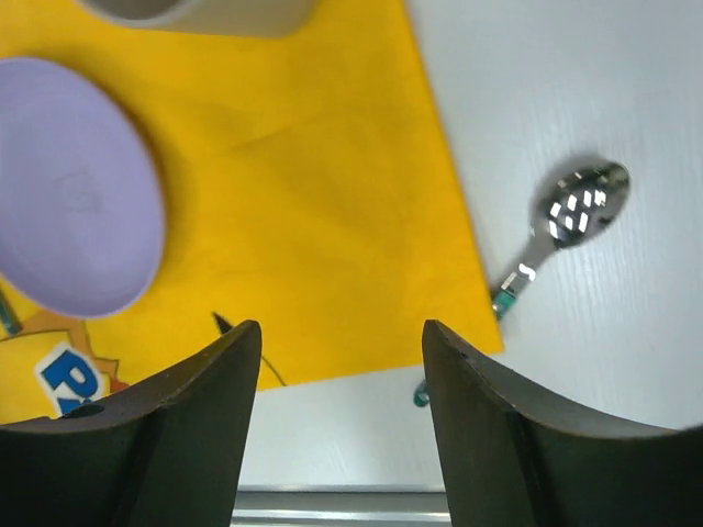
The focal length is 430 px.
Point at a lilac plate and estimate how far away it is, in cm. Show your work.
Location: (81, 202)
Edges: (82, 77), (82, 316)
Apparent span = 316 - 77 = 239 px
True span: about 19.0 cm
Distance = focal length * true span / apparent span = 430 * 19.0 / 239 = 34.2 cm
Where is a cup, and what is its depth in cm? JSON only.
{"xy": [218, 17], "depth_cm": 17.9}
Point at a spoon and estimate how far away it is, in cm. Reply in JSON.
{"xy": [577, 208], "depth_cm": 23.9}
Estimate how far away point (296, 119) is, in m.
0.284
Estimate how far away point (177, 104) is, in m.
0.302
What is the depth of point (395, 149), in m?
0.274
